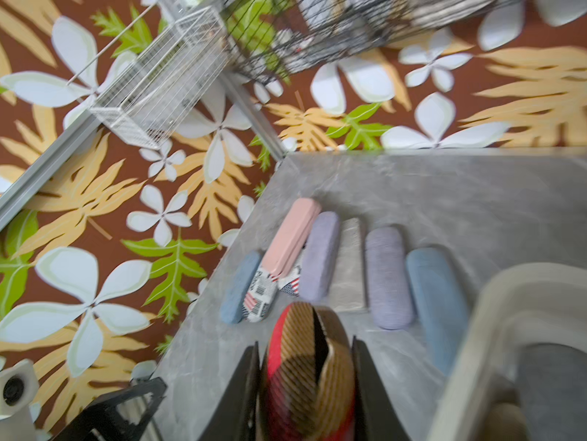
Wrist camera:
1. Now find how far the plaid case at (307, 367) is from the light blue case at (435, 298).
The distance from the light blue case at (435, 298) to the plaid case at (307, 367) is 13 inches.
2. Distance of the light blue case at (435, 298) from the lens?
Along the camera's viewing axis, the light blue case at (435, 298) is 13 inches out.
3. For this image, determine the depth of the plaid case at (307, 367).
The distance between the camera and the plaid case at (307, 367) comes out to 3 inches.
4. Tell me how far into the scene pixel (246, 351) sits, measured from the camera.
The distance from the camera to pixel (246, 351) is 3 inches.
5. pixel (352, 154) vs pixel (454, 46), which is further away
Of the pair pixel (352, 154) and pixel (454, 46), the one farther out is pixel (352, 154).
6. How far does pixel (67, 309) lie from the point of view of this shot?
The estimated depth of pixel (67, 309) from the camera is 20 inches.
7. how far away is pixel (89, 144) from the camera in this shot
Pixel (89, 144) has a depth from the camera of 19 inches.
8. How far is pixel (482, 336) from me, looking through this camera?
The depth at pixel (482, 336) is 7 inches.
